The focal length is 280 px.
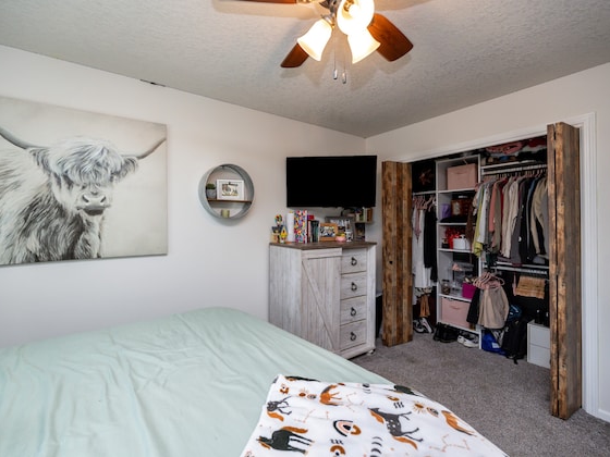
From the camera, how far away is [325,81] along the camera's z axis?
2259 mm

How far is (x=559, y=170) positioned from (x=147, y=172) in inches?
117

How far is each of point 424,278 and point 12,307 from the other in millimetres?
3907

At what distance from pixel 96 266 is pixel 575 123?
146 inches

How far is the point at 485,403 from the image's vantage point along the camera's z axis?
2.17 metres

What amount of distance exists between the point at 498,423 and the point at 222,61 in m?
3.08

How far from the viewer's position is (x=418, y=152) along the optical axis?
325 centimetres

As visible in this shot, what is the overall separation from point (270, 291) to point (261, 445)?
217cm

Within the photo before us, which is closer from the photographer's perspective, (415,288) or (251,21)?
(251,21)

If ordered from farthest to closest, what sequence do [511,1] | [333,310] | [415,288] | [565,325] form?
[415,288], [333,310], [565,325], [511,1]

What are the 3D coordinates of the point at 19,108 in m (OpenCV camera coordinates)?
(-1.83, -0.77, 1.73)

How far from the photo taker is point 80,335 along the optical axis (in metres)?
1.47

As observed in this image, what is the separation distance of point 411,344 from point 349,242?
1339 millimetres

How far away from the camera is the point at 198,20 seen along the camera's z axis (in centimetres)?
156

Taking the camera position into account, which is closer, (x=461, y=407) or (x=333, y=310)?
(x=461, y=407)

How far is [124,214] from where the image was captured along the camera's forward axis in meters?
2.10

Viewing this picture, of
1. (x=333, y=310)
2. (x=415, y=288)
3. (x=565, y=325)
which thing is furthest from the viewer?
(x=415, y=288)

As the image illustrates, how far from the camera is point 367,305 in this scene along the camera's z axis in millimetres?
2962

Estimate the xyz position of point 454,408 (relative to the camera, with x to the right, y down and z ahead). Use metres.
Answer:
(1.06, 1.29, 2.08)

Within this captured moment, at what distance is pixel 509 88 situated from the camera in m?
2.47

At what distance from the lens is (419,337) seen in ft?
11.2

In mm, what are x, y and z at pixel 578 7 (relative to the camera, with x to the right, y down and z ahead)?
(1417, -1151, 1547)

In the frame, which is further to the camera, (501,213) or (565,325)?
(501,213)
